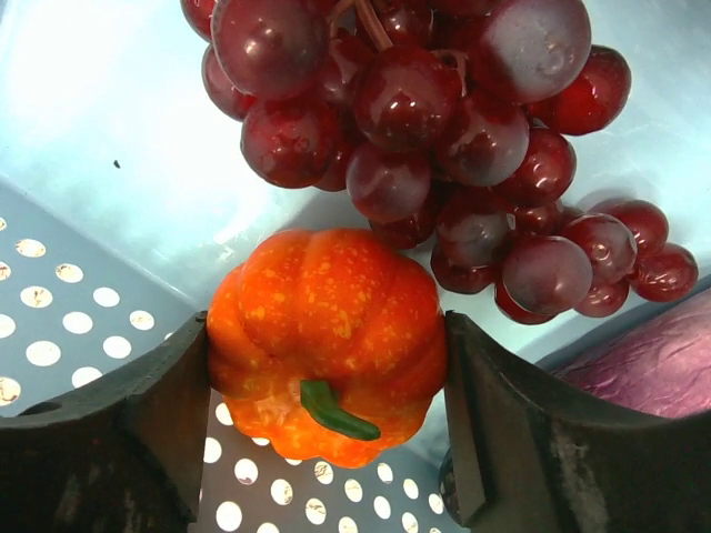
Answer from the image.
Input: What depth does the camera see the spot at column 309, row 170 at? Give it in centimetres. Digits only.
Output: 8.9
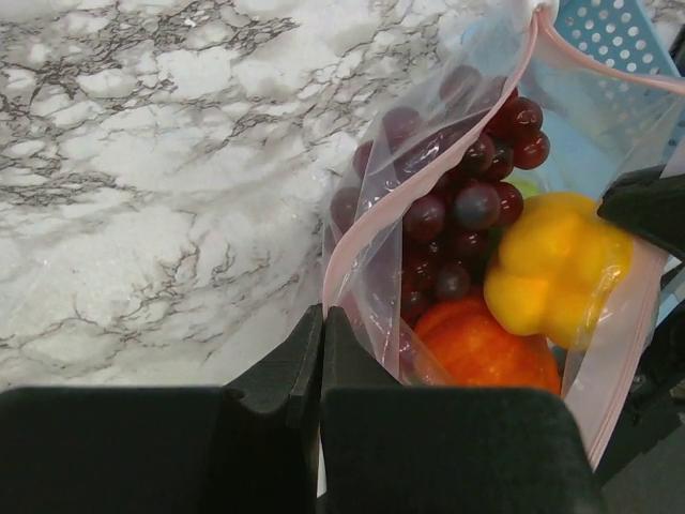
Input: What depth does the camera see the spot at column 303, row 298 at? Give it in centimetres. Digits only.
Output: 35.1
